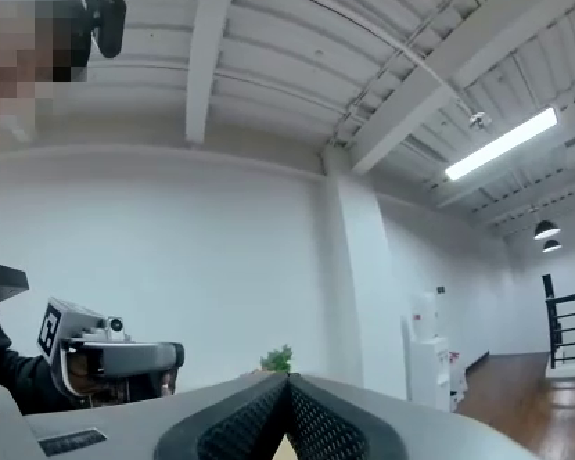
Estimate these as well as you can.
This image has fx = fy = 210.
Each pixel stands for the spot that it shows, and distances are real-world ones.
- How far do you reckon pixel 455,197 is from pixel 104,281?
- ~4.82 m
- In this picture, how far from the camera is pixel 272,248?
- Roughly 1.94 m from the viewpoint.
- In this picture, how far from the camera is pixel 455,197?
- Depth: 3.15 m.
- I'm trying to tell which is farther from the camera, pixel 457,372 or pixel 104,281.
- Probably pixel 457,372.
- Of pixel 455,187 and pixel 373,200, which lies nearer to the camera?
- pixel 373,200
